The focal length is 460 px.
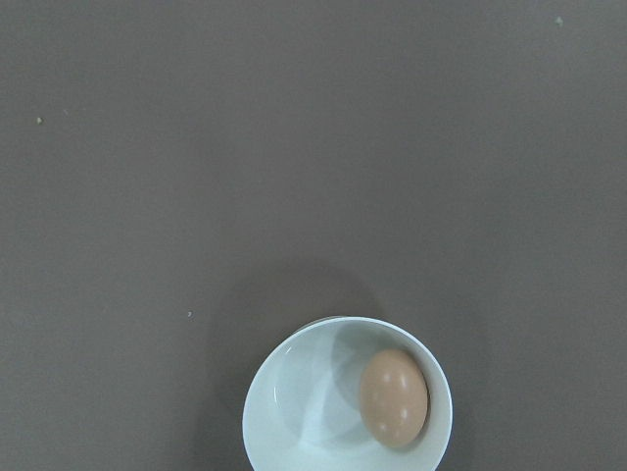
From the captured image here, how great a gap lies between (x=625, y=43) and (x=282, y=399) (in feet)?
1.069

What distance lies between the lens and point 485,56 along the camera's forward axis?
0.292 metres

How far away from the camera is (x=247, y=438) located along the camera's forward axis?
0.257 meters

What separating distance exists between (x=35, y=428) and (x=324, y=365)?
190mm

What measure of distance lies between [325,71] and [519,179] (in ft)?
0.476

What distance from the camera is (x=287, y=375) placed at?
300 mm

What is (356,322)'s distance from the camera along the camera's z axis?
0.927 feet

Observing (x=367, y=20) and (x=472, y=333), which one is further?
(x=472, y=333)

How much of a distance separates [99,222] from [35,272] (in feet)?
0.166

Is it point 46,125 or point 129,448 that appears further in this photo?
point 129,448

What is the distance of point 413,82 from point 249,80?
0.341ft

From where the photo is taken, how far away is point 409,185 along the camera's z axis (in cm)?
29.6

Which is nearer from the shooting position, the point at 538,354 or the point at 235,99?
the point at 235,99

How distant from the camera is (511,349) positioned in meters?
0.312

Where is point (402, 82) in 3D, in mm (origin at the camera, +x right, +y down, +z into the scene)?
(56, -99, 290)

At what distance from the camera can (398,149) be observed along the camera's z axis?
29.3 cm

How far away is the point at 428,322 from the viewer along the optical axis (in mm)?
306

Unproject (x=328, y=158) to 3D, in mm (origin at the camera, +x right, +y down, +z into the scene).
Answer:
(9, -51, 290)

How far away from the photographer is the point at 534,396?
1.039ft

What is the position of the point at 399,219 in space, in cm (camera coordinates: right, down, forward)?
(5.6, -1.2, 29.8)

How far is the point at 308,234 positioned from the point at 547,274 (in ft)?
0.541
